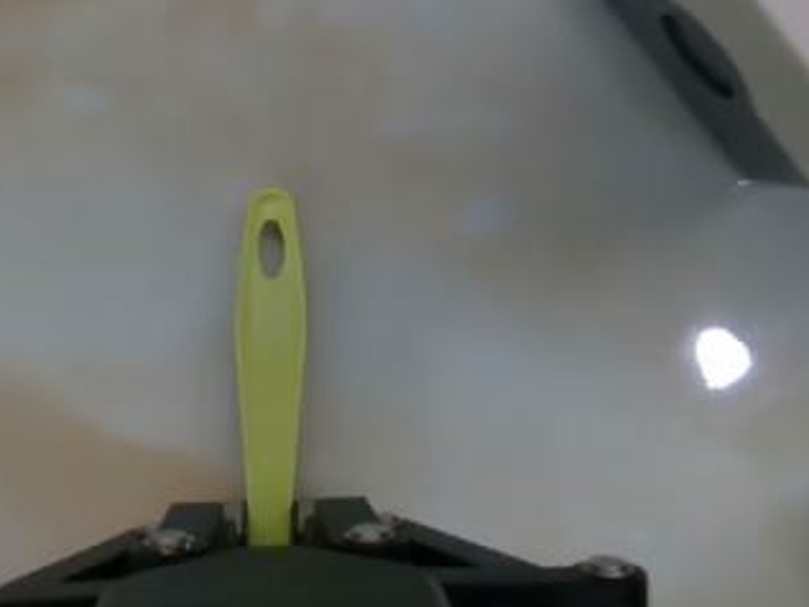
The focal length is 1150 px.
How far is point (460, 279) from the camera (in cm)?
27.4
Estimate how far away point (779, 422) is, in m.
0.270
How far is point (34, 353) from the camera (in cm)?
28.3
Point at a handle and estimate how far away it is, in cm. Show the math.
Pixel: (271, 320)
Edge pixels: (238, 368), (304, 368)
Size in the image = 304 - 238 = 66 px
Actual size ≈ 1.6 cm
Distance from the camera = focal length · actual size / size in the image = 1150 · 1.6 / 66 = 27.9 cm
